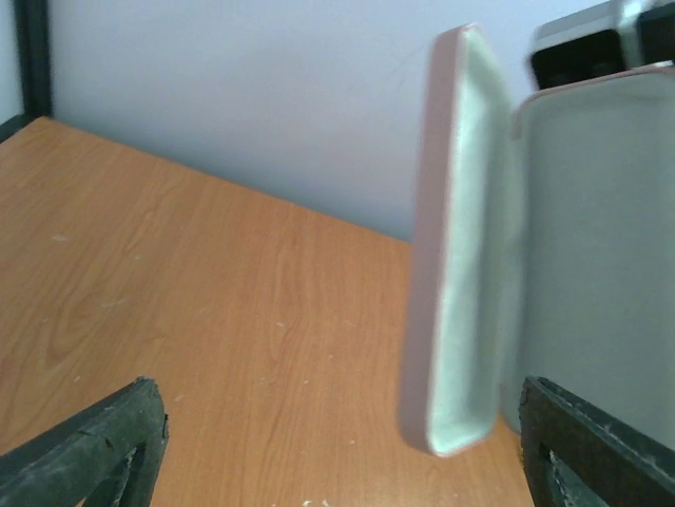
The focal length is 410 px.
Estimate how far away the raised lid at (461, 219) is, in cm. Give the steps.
Real size ≈ 15.9 cm
Edges: (444, 456), (476, 28)
Apparent size = √((476 − 444)² + (456 − 28)²) = 429 px
Distance from the camera = focal length × real size / apparent size = 410 × 15.9 / 429 = 15.2 cm
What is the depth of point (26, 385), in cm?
33.2
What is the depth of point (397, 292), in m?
0.598
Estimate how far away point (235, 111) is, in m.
0.616
